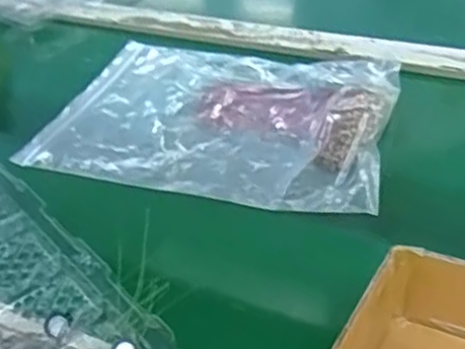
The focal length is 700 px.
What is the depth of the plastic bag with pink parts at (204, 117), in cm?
62.7
